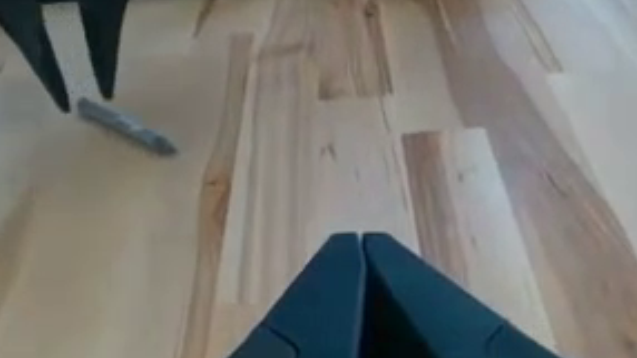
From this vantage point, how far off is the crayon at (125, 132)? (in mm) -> About 402mm.
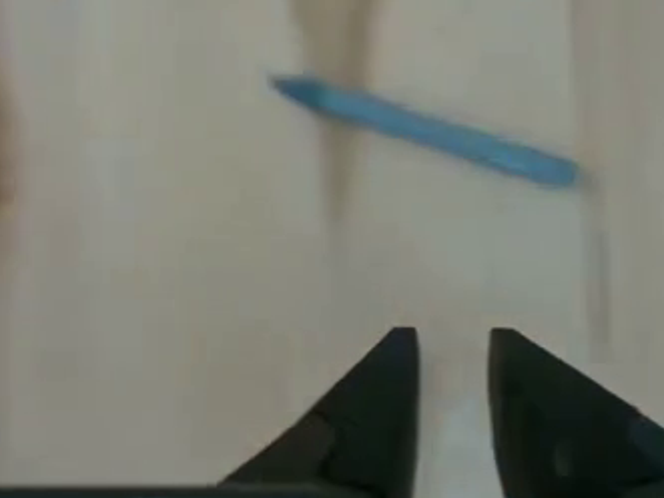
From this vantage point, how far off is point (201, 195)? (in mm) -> About 189mm.
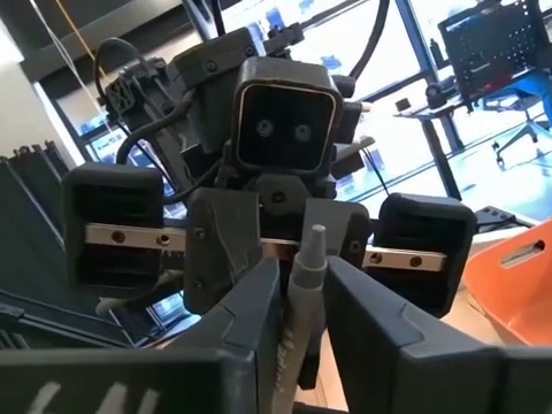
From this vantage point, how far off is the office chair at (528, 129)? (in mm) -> About 2920mm.
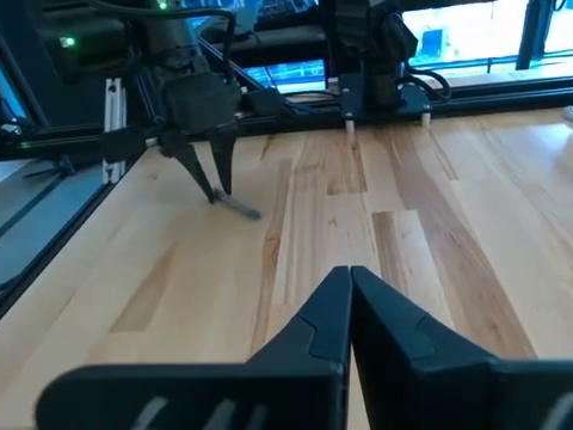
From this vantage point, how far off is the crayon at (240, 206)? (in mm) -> About 414mm.
